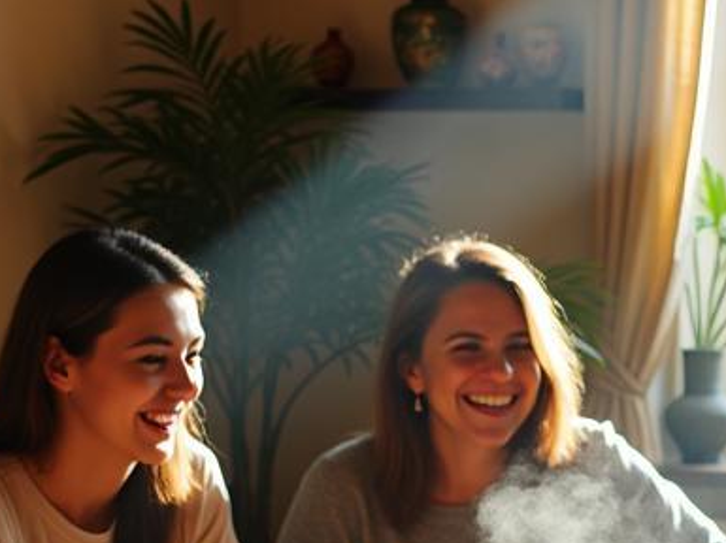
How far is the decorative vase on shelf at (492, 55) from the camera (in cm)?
496.5
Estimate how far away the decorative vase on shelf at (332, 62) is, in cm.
510.9
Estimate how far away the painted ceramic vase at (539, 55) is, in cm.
494.5
